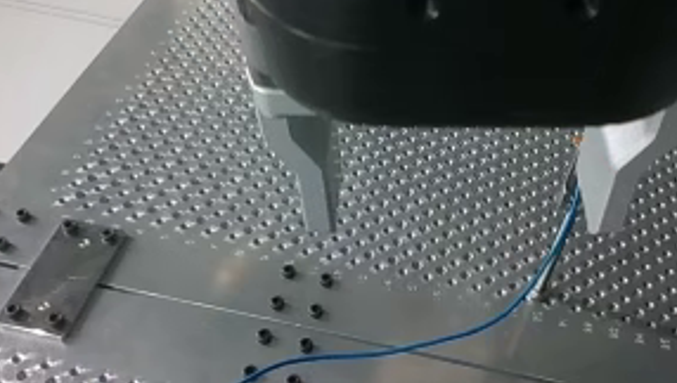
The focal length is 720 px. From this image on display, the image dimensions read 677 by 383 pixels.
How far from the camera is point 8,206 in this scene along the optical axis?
0.599 m

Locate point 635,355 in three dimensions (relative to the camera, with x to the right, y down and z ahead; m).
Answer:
(0.225, 0.125, 0.530)

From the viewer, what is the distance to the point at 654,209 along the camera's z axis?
639 millimetres

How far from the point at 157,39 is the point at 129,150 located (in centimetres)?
17.0

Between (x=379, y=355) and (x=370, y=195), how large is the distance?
161 millimetres

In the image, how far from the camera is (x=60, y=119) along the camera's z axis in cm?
67.5

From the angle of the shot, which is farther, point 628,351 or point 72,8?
point 72,8

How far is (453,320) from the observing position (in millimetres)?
545

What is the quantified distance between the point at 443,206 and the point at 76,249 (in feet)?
0.972

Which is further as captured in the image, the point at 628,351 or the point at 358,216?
the point at 358,216

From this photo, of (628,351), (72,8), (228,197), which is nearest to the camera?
(628,351)

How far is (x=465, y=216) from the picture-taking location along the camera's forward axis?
0.620 m

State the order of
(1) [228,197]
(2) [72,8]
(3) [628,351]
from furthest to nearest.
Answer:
(2) [72,8]
(1) [228,197]
(3) [628,351]

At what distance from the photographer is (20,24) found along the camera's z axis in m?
1.937

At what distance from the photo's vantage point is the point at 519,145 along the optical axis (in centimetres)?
68.9

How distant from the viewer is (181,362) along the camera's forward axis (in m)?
0.510

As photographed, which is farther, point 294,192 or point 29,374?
point 294,192

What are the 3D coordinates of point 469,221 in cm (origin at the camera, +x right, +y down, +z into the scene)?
(11.4, 2.6, 61.7)

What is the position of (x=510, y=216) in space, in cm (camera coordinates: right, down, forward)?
(15.1, 2.2, 62.3)

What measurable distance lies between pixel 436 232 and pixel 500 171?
10.4 centimetres

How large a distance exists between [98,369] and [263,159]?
232 millimetres

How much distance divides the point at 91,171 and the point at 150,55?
17.0 centimetres

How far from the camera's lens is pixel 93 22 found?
6.407ft
